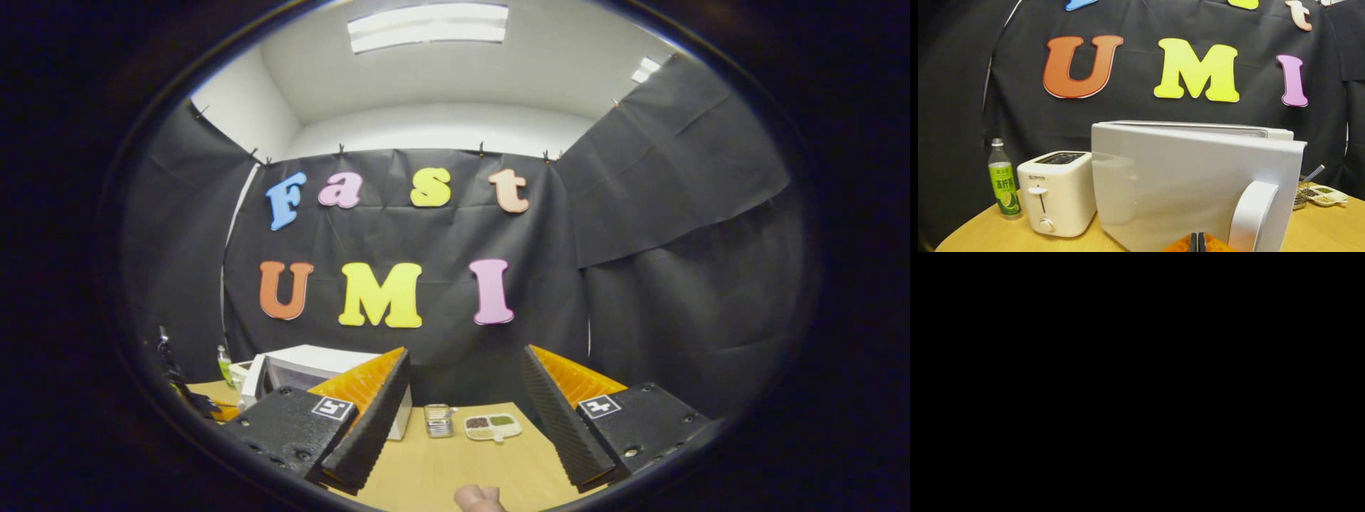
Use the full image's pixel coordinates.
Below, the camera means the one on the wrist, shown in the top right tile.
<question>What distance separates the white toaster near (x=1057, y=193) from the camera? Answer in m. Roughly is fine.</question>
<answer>That's 0.32 metres.</answer>
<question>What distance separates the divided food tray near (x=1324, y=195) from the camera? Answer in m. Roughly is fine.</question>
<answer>That's 0.40 metres.</answer>
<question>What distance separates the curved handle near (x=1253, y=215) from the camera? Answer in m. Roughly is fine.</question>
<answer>That's 0.10 metres.</answer>
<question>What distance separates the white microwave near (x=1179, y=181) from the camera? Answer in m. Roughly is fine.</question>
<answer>That's 0.18 metres.</answer>
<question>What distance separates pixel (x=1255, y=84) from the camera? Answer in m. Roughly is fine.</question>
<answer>That's 0.70 metres.</answer>
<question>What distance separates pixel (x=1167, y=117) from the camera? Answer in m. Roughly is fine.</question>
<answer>That's 0.71 metres.</answer>
